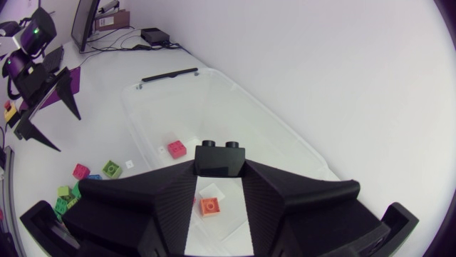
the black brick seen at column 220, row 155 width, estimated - 0.019 m
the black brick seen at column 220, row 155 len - 0.031 m
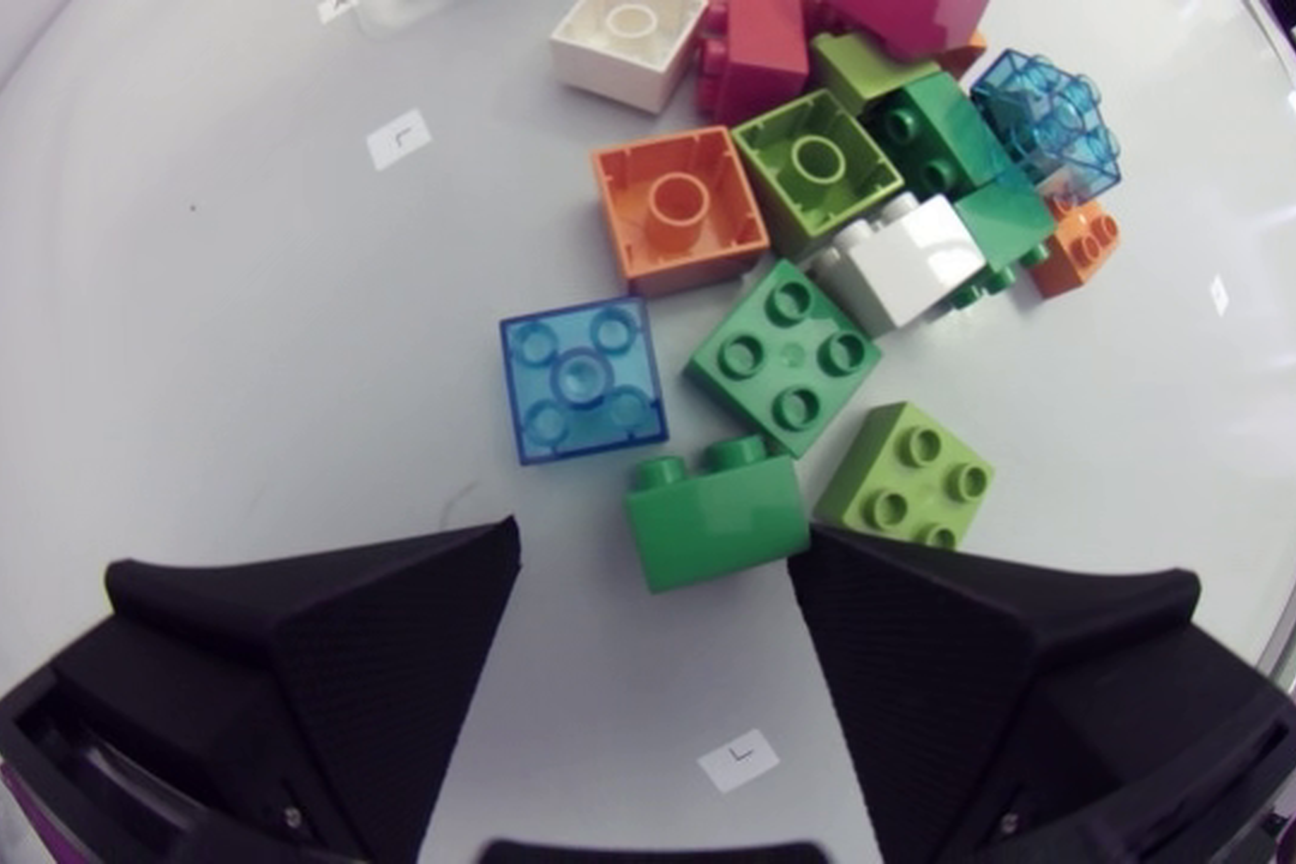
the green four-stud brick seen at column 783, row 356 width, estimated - 0.032 m
